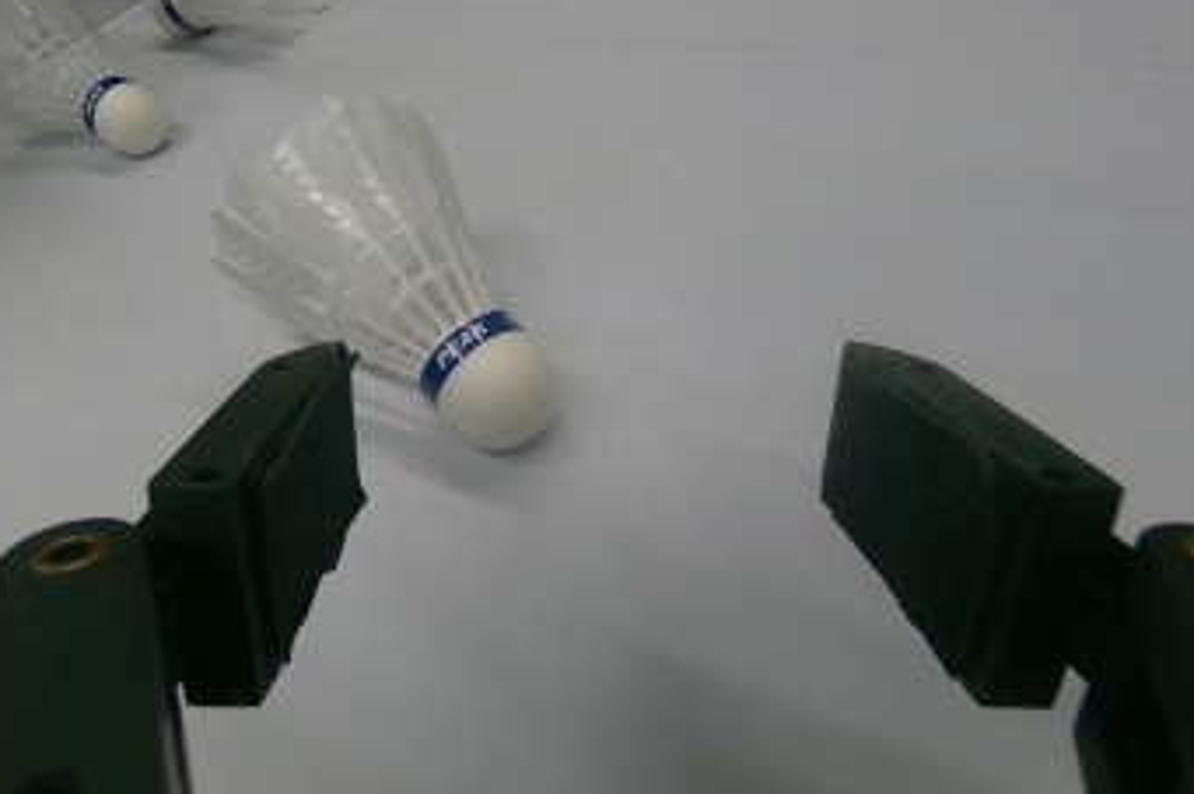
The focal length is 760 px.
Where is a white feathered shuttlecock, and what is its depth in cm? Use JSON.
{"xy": [337, 225], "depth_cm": 16.0}
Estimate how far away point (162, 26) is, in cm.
36.6
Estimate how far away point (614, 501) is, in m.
0.152
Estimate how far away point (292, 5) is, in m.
0.338
